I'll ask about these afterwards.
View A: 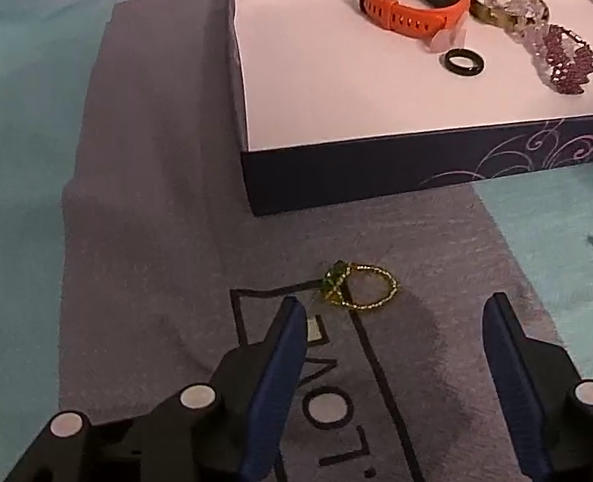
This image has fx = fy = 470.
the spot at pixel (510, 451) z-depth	117 millimetres
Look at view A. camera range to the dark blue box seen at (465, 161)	167 millimetres
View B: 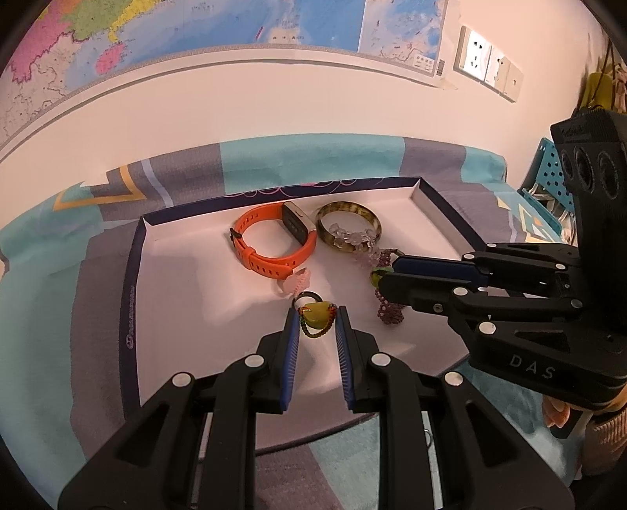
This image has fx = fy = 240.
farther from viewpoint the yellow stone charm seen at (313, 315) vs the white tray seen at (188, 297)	the white tray
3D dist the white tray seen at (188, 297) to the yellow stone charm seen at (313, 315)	98 millimetres
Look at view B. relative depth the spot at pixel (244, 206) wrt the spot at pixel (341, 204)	-32 millimetres
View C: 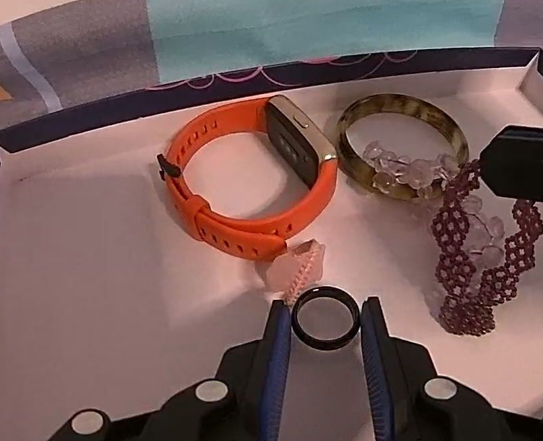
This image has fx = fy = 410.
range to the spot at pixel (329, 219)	158 millimetres
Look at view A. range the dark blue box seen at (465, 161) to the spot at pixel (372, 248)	50 millimetres
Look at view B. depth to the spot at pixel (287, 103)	235 millimetres
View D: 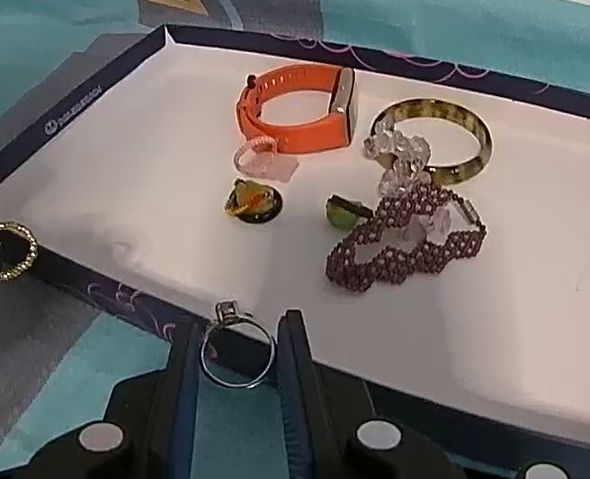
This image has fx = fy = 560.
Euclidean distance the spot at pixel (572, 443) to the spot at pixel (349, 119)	183 millimetres
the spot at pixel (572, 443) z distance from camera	133 millimetres
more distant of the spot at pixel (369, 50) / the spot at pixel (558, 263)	the spot at pixel (369, 50)
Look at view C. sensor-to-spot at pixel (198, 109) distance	174 millimetres
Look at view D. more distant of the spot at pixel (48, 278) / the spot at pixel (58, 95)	the spot at pixel (58, 95)
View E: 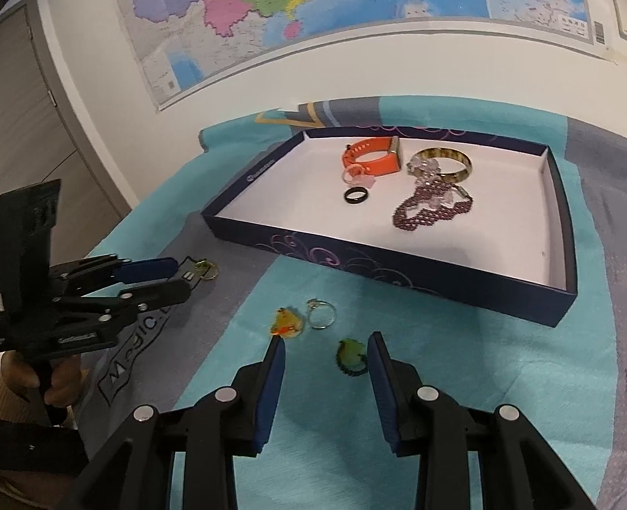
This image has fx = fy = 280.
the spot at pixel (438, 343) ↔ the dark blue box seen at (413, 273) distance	42 millimetres
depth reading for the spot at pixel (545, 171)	188 millimetres
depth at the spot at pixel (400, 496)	83 millimetres
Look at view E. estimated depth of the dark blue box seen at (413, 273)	149 millimetres
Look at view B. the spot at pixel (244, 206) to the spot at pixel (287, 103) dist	137 millimetres
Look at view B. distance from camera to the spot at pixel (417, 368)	140 millimetres
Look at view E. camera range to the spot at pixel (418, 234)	191 millimetres
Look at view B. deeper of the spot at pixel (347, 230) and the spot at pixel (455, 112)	the spot at pixel (455, 112)
